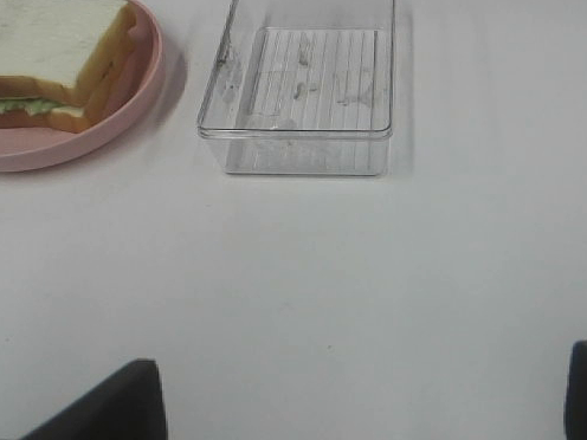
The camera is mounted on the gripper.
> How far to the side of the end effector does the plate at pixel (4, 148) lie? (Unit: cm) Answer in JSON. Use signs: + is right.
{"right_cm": -25.7}
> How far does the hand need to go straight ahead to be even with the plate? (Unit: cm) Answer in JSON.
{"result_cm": 35.0}
